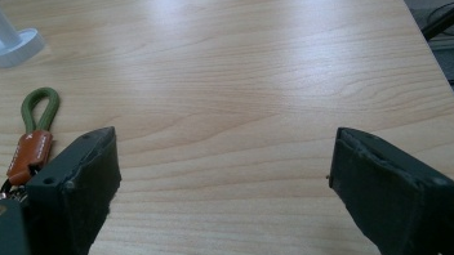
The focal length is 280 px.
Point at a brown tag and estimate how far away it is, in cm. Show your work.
Pixel: (30, 157)
Opposite edges: (20, 185), (40, 130)
Span in pixels = √((40 - 20)² + (185 - 130)²) = 59 px
Actual span ≈ 3.8 cm
Distance = focal length · actual span / span in pixels = 280 · 3.8 / 59 = 18.0 cm
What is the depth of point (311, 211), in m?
0.122
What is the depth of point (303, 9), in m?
0.242
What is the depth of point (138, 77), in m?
0.229
